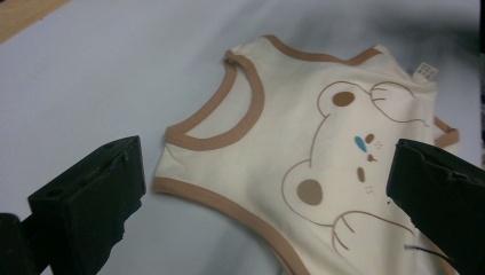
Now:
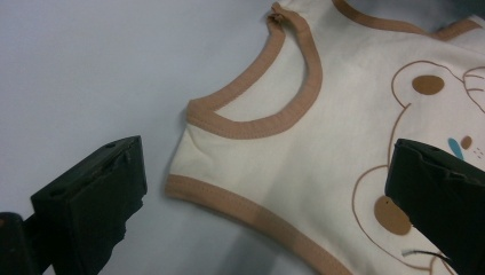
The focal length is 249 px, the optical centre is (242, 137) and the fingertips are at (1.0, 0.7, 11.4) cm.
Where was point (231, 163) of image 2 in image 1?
[197, 167]
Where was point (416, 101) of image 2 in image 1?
[334, 112]
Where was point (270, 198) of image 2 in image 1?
[225, 188]
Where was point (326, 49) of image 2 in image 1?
[268, 80]
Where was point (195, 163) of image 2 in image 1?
[172, 168]
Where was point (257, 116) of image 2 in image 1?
[216, 133]
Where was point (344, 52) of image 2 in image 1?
[282, 80]
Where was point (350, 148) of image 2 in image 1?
[283, 150]
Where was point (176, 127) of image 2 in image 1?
[159, 146]
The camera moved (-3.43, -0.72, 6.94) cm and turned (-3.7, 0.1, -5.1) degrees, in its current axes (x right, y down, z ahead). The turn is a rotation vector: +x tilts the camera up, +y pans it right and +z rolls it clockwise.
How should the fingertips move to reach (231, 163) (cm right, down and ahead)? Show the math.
Match in image 1: (197, 167)
Lens distortion: small
With the camera's turn undone = (197, 167) rotated by (3.7, -0.1, 5.1) degrees = (195, 147)
Shift in x = 195 - 231 = -36 px
Pixels from centre = 195 - 242 = -47 px
Depth = (focal length * move right - pixels from centre * move ahead) / shift = (249 * (-3.43) - (-47) * 6.94) / (-36) = (-854.07 - (-326.18)) / (-36) = -527.89 / (-36) = 14.7 cm
Right of the camera = (x - centre x) * depth / focal length = (231 - 242) * 14.7 / 249 = -0.6 cm
Down from the camera = (y - centre y) * depth / focal length = (163 - 137) * 14.7 / 249 = 1.5 cm
Offset = (right, down, depth) - fingertips = (-0.6, 1.5, 14.7) - (1.0, 0.7, 11.4) = (-1.6, 0.8, 3.3) cm
If I closed now, would that point be between the fingertips? no
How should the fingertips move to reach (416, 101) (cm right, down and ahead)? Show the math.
Match in image 1: (334, 112)
Lens distortion: small
With the camera's turn undone = (334, 112) rotated by (3.7, -0.1, 5.1) degrees = (337, 104)
Shift in x = 337 - 416 = -79 px
Pixels from centre = 337 - 242 = 95 px
Depth = (focal length * move right - pixels from centre * move ahead) / shift = (249 * (-3.43) - 95 * 6.94) / (-79) = (-854.07 - 659.3) / (-79) = -1513.37 / (-79) = 19.2 cm
Right of the camera ~ 13.6 cm
Down from the camera ~ -2.8 cm
Offset = (right, down, depth) - fingertips = (13.6, -2.8, 19.2) - (1.0, 0.7, 11.4) = (12.6, -3.5, 7.8) cm
If I closed now, would that point be between the fingertips? no
